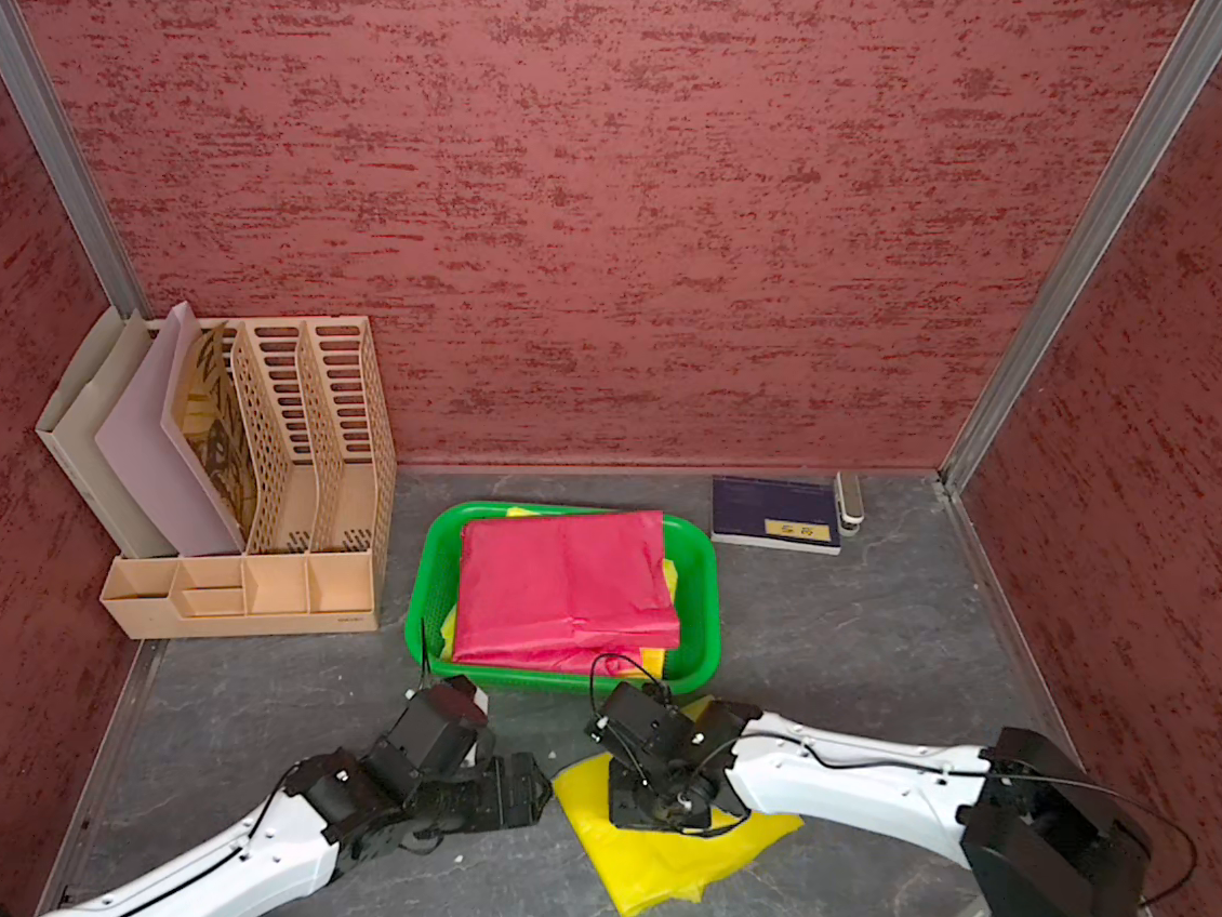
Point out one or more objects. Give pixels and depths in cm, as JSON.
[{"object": "small grey white eraser", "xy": [846, 522], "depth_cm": 114.3}, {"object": "dark blue notebook", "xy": [766, 515], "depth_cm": 116.0}, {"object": "brown patterned folder", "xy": [213, 414], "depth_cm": 101.4}, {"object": "beige folder", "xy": [69, 427], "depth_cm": 85.5}, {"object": "beige plastic file organizer", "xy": [309, 562], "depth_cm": 100.5}, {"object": "lilac folder", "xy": [145, 443], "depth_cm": 91.9}]
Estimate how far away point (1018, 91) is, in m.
0.835
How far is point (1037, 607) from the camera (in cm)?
108.0
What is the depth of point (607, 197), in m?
0.920
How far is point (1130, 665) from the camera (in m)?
0.902
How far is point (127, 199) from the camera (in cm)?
93.2
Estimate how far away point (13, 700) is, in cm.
82.3
